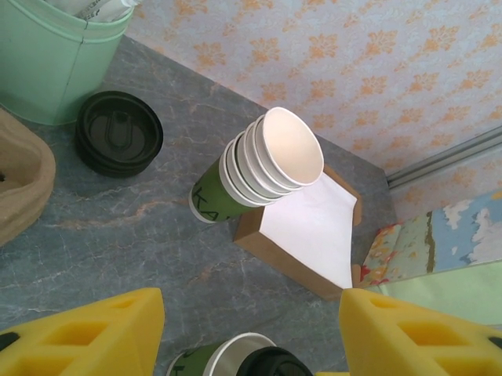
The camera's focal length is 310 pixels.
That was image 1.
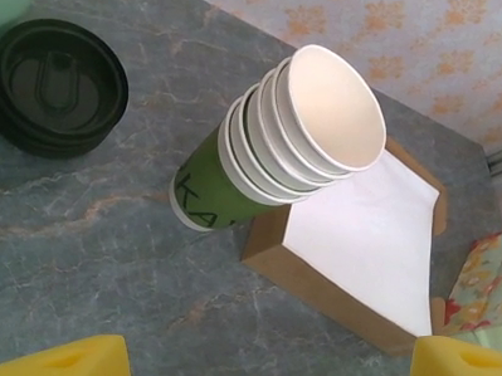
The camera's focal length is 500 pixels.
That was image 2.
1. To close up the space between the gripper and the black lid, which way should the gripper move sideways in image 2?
left
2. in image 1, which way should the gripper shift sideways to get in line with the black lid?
left
